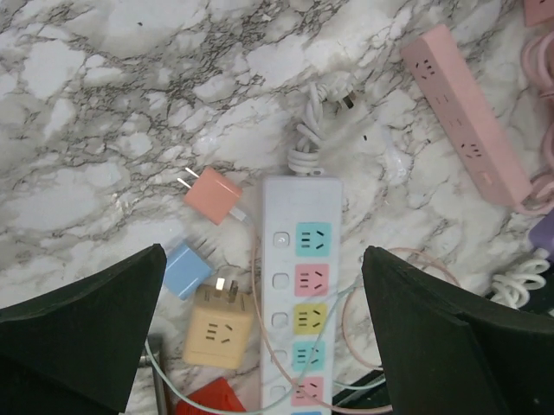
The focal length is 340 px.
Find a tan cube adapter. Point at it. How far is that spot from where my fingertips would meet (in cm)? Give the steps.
Where the fingertips would meet: pixel (264, 254), depth ≈ 14.9 cm
Tan cube adapter: pixel (218, 328), depth ≈ 30.7 cm
Ahead = object depth - fingertip depth = 30.7 - 14.9 = 15.8 cm
Right of the fingertips ≈ -4.9 cm
Down from the fingertips ≈ 8.8 cm
Total distance = sqrt(ahead^2 + right^2 + down^2) = sqrt(15.8^2 + (-4.9)^2 + 8.8^2) = 18.7 cm
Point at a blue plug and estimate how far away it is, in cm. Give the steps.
Pixel: (186, 270)
Opposite edges: (166, 287), (199, 255)
Span in pixels = sqrt((199 - 166)^2 + (287 - 255)^2) = 46 px
True span ≈ 4.3 cm
Depth = focal length * true span / span in pixels = 340 * 4.3 / 46 = 31.8 cm
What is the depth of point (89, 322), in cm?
8.8
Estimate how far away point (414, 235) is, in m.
0.386
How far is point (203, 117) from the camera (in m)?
0.329
